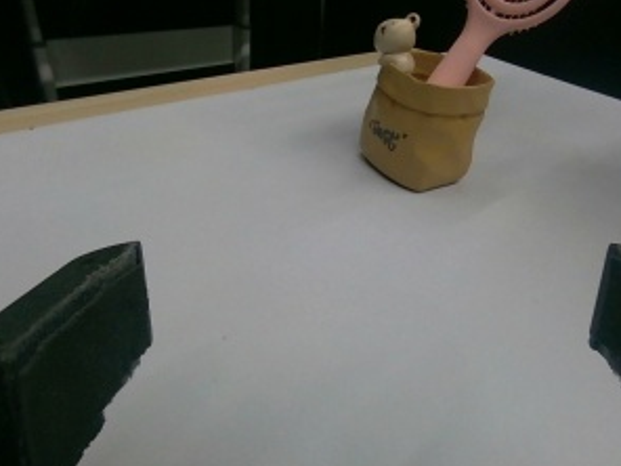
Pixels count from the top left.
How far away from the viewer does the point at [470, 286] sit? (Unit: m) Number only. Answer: 0.250
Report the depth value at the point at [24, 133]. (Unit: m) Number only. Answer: 0.340
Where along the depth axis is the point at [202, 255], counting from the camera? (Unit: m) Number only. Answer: 0.251
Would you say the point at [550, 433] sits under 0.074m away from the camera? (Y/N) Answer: N
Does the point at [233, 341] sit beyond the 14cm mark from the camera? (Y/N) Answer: Y
